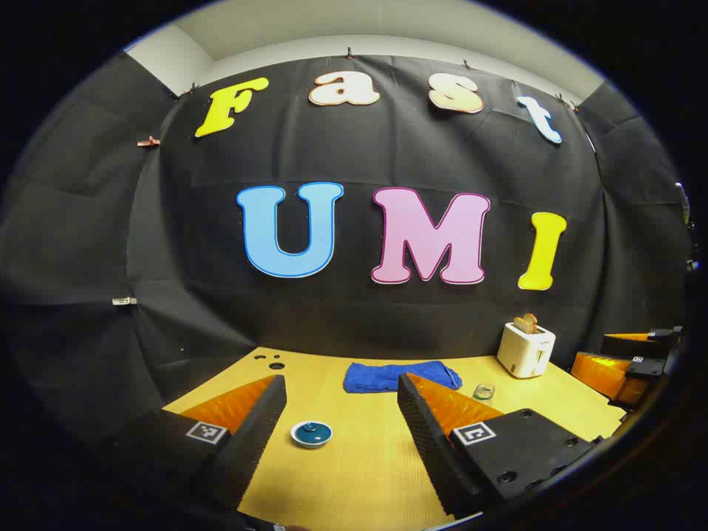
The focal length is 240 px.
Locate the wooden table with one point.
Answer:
[366, 472]

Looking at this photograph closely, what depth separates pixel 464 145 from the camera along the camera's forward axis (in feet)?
1.928

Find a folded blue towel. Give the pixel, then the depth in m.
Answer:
(372,379), 0.613 m

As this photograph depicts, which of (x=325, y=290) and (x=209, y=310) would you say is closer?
(x=325, y=290)

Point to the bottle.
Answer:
[484,391]

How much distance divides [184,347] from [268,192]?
2.445 ft

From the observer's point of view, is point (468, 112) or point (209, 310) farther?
point (209, 310)

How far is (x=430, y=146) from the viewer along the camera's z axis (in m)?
0.602

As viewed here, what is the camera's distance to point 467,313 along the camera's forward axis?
0.689m

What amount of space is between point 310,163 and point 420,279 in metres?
0.516

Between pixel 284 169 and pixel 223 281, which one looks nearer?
pixel 284 169

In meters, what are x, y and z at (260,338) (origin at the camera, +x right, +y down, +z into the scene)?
(-0.355, 0.316, 0.814)

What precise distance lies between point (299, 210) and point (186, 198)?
1.522 feet

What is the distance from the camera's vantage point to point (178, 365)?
66.4 centimetres

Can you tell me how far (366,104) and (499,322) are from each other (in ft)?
3.062

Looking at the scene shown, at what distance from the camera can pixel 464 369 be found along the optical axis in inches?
26.21

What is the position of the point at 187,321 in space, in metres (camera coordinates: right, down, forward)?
(-0.643, 0.248, 0.727)

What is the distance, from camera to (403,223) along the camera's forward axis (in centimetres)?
64.6

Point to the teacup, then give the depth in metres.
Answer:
(311, 434), 0.340 metres

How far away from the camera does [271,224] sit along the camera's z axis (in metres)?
0.677

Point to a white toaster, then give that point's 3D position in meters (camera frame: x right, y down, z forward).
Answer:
(526, 348), at (0.532, 0.278, 0.532)

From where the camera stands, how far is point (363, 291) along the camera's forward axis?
705mm
